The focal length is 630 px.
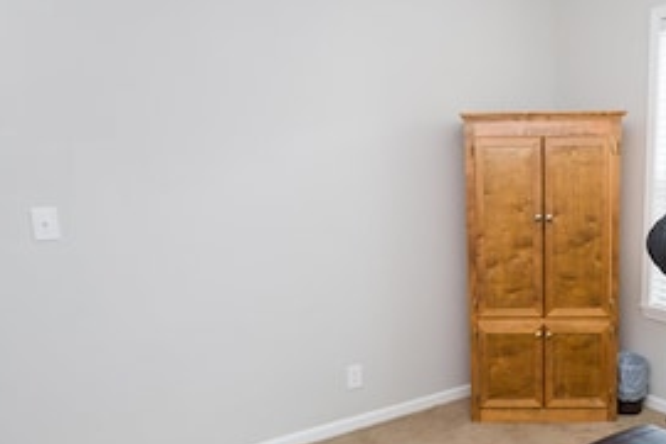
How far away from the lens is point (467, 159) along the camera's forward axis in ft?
10.2

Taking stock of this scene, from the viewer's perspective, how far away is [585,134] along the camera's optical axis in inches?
116

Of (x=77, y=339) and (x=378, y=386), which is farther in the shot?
(x=378, y=386)

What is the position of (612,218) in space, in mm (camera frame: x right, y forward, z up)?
(1418, 2921, 25)

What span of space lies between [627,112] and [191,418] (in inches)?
101

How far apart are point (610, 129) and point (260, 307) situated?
6.19 ft

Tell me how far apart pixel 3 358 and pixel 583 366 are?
2.48 m

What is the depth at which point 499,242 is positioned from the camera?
309 centimetres

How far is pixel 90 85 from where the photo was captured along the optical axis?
277cm

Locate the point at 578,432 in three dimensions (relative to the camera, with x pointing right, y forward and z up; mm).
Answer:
(1235, 2889, -1069)

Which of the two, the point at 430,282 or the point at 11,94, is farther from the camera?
the point at 430,282

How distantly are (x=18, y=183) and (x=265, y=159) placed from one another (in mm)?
885

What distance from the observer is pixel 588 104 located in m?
3.37

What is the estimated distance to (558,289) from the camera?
304cm

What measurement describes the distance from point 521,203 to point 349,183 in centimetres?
86

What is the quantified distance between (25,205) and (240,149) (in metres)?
0.79

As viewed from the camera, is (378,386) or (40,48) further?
(378,386)

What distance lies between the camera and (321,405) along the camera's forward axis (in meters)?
3.20

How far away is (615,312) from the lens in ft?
9.69

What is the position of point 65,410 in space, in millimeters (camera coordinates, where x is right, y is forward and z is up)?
(-979, 2806, -757)

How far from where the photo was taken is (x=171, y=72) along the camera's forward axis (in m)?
2.87
